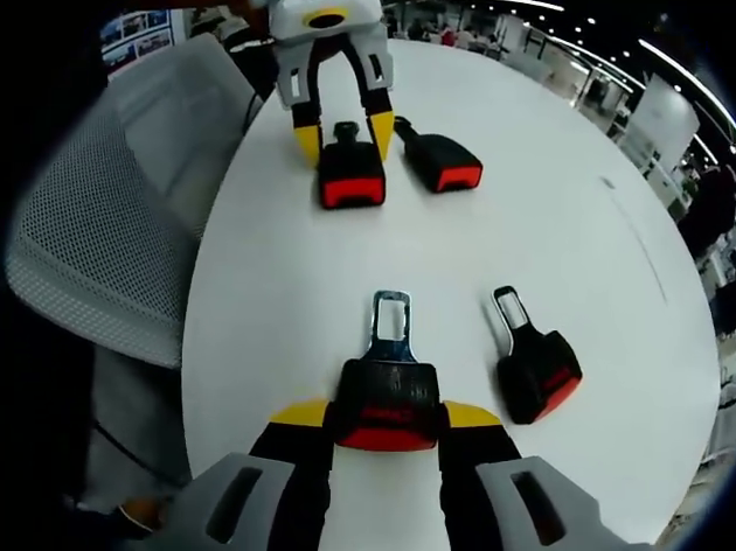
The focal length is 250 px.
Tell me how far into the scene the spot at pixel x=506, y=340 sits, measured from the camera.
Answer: The camera is 6 in from the spot at pixel x=506, y=340.
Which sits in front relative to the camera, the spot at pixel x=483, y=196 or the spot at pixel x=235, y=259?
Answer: The spot at pixel x=235, y=259 is closer to the camera.
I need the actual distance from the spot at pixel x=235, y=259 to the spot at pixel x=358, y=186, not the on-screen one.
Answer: Roughly 4 in in a straight line.
